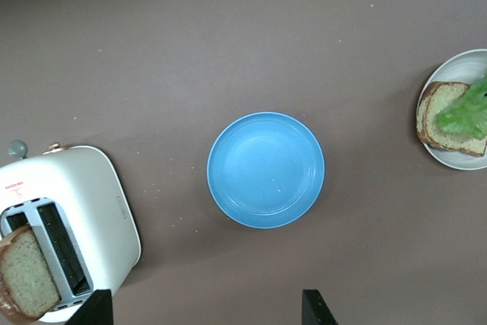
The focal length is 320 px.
If the camera panned left, would the toaster's distance from the centre of the view grow? Return JSON. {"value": "no"}
If the camera turned toward the toaster and badly overshot, from which edge of the view would the toaster leave, left or right? Return JSON. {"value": "right"}
